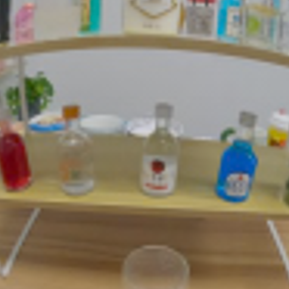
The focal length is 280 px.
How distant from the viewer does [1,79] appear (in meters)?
1.503

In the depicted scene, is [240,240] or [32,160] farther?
[240,240]

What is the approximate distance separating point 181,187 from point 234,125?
1959 millimetres

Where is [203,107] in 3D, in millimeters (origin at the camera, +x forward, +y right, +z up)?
(2103, 456, 305)

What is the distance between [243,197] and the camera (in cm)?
28.6

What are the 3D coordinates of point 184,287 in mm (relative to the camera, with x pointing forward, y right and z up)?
(215, 35, -126)

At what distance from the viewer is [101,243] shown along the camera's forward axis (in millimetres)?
437

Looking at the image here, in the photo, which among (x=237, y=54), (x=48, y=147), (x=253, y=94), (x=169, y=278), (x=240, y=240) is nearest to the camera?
(x=237, y=54)

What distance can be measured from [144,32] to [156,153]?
11.9 centimetres

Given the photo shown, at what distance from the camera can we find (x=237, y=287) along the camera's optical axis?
350 mm

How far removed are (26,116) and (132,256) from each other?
0.334 meters

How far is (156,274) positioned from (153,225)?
0.212 metres

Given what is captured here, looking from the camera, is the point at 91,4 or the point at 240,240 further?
the point at 240,240

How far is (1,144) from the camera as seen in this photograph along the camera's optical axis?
0.277 meters

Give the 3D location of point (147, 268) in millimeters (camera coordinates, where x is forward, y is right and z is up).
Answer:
(268, 2, -132)

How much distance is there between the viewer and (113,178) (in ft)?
1.084

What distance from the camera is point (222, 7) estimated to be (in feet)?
0.997

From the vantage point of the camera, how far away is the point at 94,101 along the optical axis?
214.2cm

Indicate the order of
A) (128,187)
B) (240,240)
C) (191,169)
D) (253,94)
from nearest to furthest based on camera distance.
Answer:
1. (128,187)
2. (191,169)
3. (240,240)
4. (253,94)

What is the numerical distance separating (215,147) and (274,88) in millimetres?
1861

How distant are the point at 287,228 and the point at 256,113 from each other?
1.767m

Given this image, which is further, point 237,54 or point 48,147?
point 48,147

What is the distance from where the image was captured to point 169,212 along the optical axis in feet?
0.920
